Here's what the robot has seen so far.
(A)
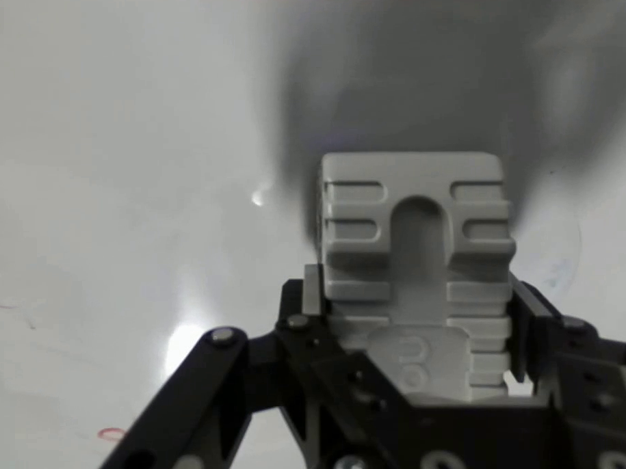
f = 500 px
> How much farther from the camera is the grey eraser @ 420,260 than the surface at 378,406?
around 5.5cm
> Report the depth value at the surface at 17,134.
around 17.4cm
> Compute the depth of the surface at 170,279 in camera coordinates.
around 19.2cm
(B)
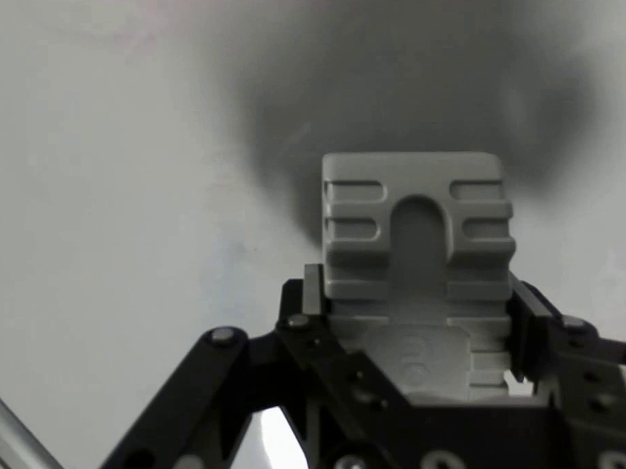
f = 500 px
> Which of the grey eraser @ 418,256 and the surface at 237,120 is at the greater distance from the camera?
the surface at 237,120
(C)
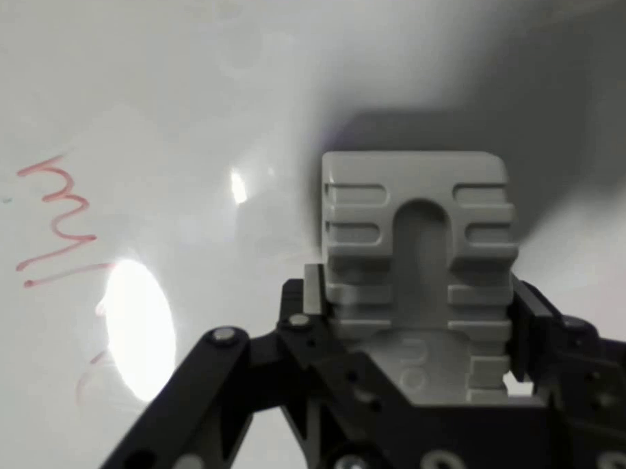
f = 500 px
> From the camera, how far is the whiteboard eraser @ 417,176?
around 14.7cm
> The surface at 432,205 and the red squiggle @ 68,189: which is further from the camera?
the red squiggle @ 68,189
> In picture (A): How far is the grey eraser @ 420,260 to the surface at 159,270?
around 10.0cm
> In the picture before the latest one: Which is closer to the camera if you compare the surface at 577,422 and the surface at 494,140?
the surface at 577,422
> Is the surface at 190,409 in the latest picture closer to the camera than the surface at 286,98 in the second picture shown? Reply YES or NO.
YES
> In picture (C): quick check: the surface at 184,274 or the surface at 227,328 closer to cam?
the surface at 227,328
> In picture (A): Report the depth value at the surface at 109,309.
around 19.5cm
